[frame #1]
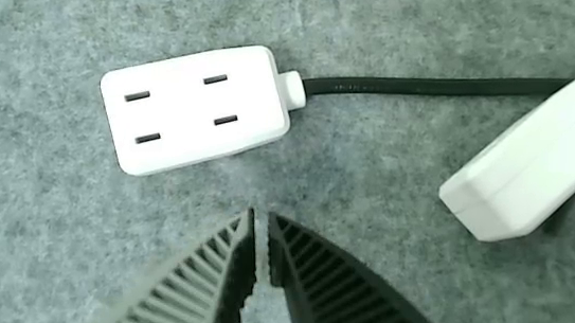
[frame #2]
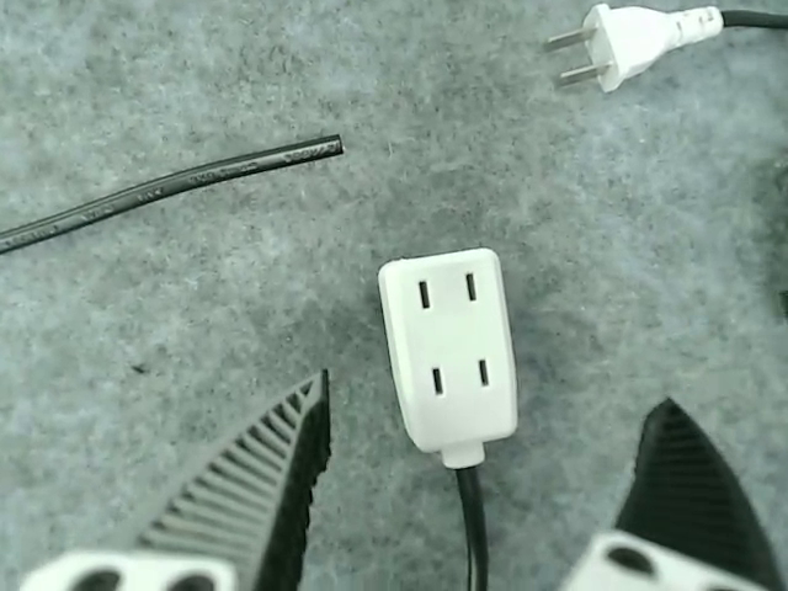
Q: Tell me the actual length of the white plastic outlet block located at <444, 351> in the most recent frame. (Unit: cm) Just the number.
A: 5.6
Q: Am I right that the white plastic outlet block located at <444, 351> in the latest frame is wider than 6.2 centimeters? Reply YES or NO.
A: NO
